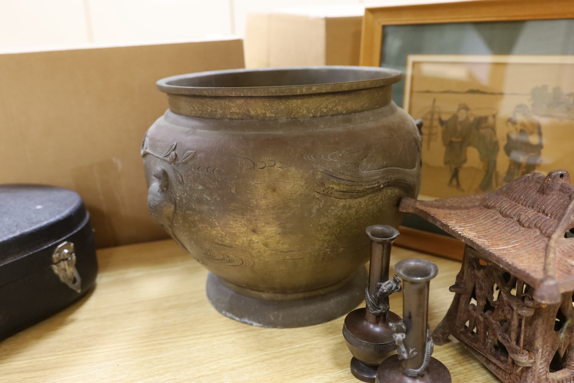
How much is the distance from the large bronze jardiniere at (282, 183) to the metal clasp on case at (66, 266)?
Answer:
My estimate is 298 mm.
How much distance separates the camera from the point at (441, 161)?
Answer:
818 mm from the camera.
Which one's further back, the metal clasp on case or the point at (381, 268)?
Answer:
My answer is the metal clasp on case.
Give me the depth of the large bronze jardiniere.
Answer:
Roughly 602 mm.
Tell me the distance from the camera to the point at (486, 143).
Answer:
It's about 783 mm away.
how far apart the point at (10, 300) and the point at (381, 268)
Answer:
roughly 403 mm
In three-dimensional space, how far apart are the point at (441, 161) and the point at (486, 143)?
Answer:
roughly 62 mm
